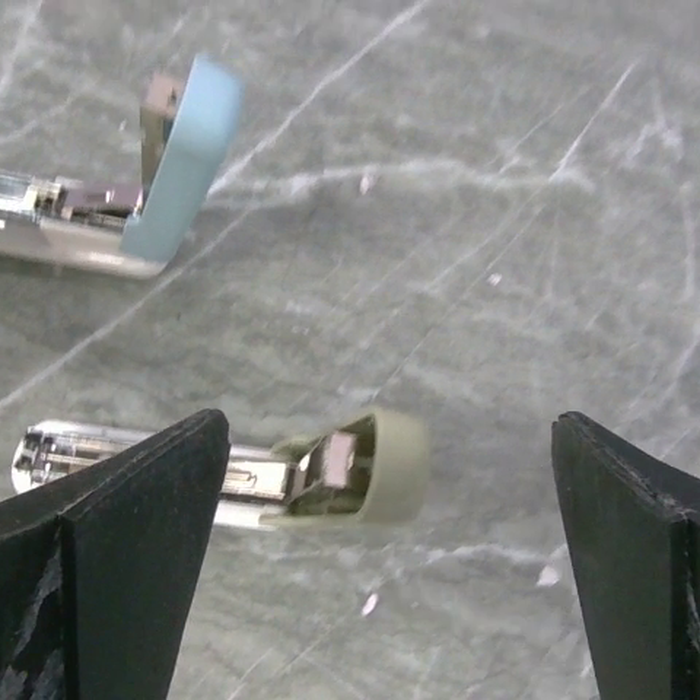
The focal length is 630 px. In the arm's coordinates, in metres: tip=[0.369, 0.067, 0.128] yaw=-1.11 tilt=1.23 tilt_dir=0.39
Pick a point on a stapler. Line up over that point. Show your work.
Stapler: at (95, 226)
Where the gripper would land: (350, 492)
Offset right in the image: about -0.105 m
Offset up in the image: about 0.095 m
Image right, in the arm's axes = (cos(yaw), sin(yaw)) = (cos(-1.11), sin(-1.11)) = (0.445, -0.896)
Image up, in the arm's axes = (-sin(yaw), cos(yaw)) = (0.896, 0.445)
Move = offset right * image right + offset up * image up = -0.105 * (0.445, -0.896) + 0.095 * (0.896, 0.445) = (0.038, 0.136) m
Target = tip + move = (0.369, 0.067) + (0.038, 0.136) = (0.407, 0.203) m
Length of the move = sqrt(0.038^2 + 0.136^2) = 0.141 m
Lined up to begin with (within 0.02 m)? 0.141 >= 0.02, so no
